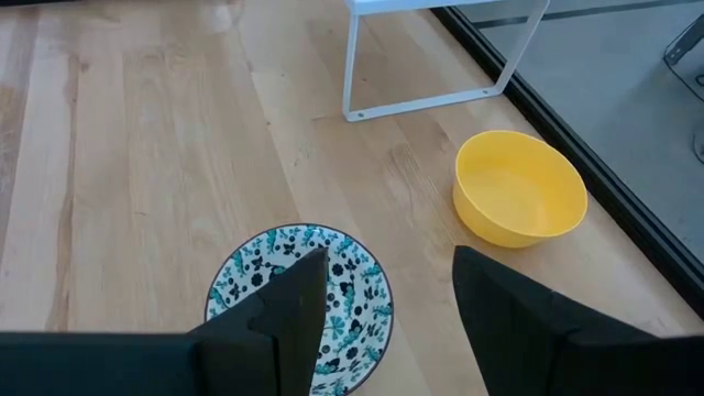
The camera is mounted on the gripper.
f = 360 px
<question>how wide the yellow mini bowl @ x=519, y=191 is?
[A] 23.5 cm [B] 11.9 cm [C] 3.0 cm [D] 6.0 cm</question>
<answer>[B] 11.9 cm</answer>
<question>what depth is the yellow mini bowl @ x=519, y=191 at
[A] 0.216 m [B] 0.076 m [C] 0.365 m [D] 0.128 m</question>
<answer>[C] 0.365 m</answer>
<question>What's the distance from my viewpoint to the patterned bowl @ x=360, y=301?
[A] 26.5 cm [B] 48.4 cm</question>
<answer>[A] 26.5 cm</answer>
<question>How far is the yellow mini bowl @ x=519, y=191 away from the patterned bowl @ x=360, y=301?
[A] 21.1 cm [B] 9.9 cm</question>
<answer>[A] 21.1 cm</answer>
